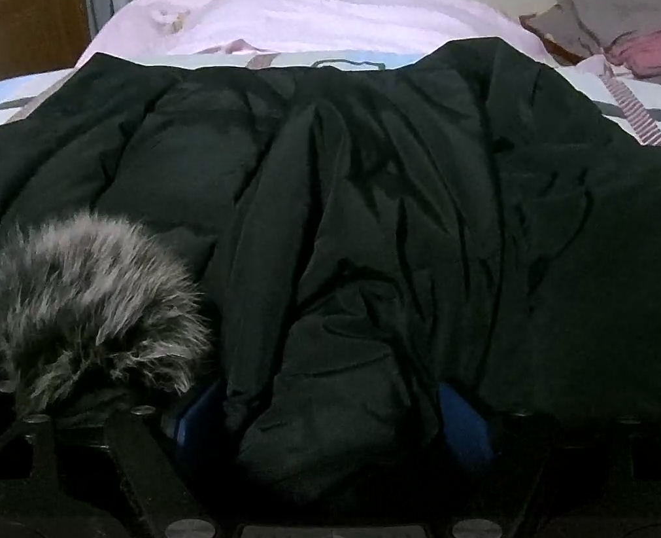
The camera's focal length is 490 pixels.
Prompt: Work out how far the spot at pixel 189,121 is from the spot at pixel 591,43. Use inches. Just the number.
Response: 48.3

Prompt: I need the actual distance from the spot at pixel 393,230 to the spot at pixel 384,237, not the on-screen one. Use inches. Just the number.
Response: 0.2

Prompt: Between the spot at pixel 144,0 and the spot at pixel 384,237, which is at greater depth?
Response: spot at pixel 144,0

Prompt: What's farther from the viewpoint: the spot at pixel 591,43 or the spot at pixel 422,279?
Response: spot at pixel 591,43

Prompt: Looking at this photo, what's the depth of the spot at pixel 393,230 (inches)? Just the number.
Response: 6.6

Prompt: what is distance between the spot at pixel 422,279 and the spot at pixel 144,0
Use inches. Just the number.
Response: 44.0

